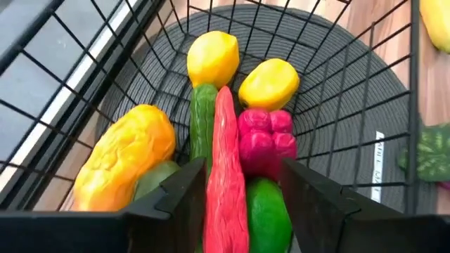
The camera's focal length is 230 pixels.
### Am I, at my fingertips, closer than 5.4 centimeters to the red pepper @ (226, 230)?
no

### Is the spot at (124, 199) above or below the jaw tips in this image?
below

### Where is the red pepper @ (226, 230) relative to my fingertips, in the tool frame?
left by 1.0 centimeters; down by 6.2 centimeters; forward by 2.4 centimeters

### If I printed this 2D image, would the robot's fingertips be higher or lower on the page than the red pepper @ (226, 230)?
higher

